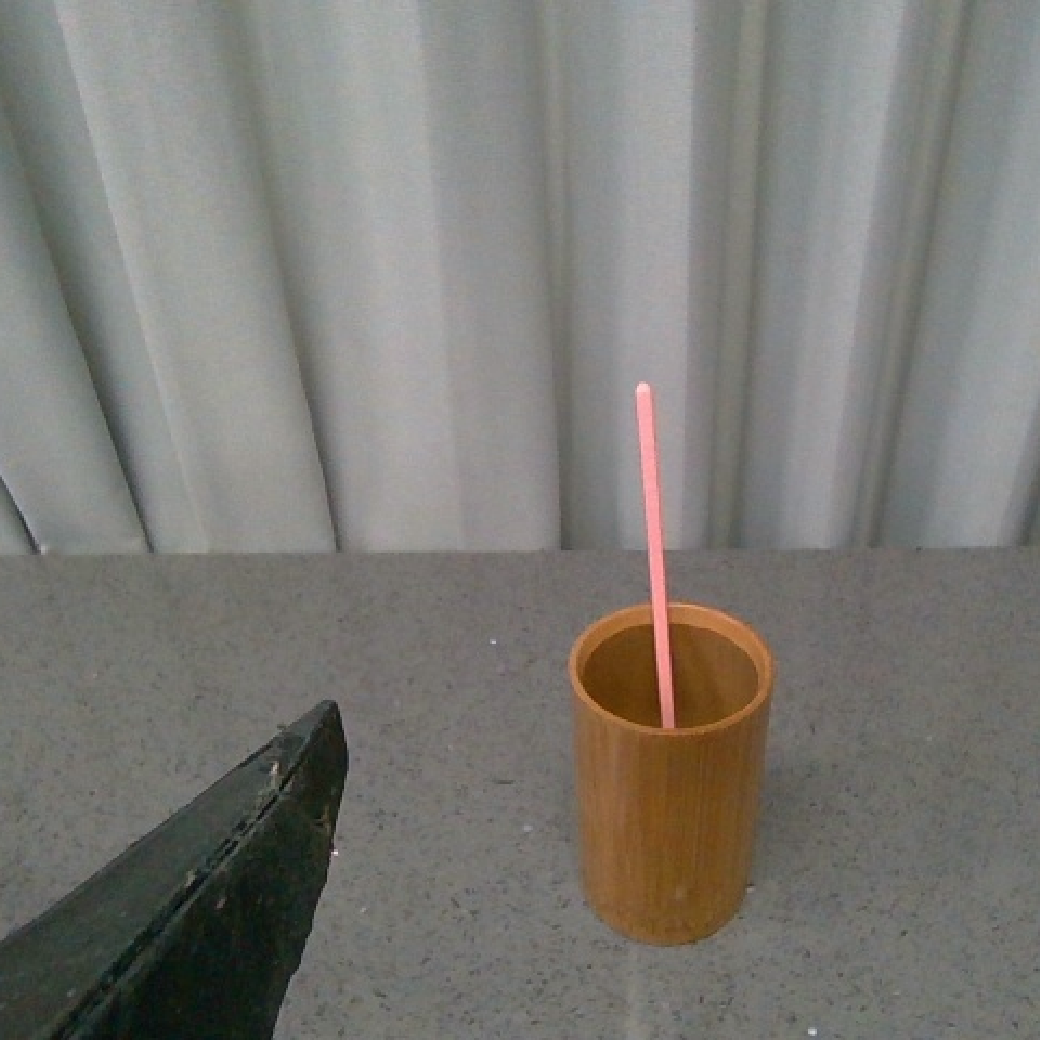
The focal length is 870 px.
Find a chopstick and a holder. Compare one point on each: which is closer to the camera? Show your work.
Chopstick: at (655, 544), depth ≈ 37.7 cm
Holder: at (668, 781), depth ≈ 33.0 cm
Depths: 33.0 < 37.7
Answer: holder
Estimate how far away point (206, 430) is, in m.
0.605
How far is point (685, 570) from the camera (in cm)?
65.1
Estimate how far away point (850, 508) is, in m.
0.676
